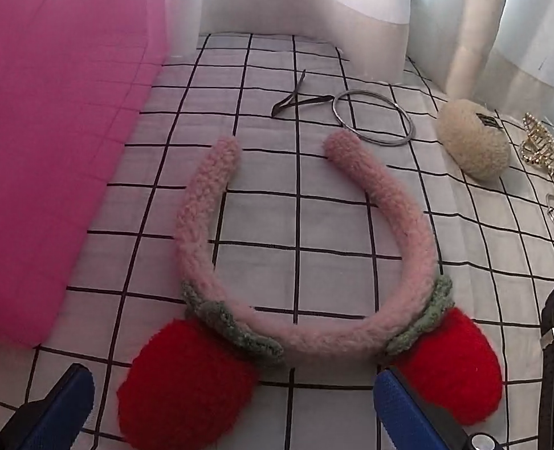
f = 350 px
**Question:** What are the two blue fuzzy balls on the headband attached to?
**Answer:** The fuzzy balls on the headband are red, not blue, and they are attached next to green leaf-like pieces.

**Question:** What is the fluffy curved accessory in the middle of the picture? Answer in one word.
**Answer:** Headband

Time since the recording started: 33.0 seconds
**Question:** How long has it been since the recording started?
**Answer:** 33.0 seconds

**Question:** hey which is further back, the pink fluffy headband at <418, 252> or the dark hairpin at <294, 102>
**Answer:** dark hairpin

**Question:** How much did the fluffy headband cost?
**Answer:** I can't tell its price from the photo.

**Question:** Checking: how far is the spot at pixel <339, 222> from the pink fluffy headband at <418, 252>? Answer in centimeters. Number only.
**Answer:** 5.6

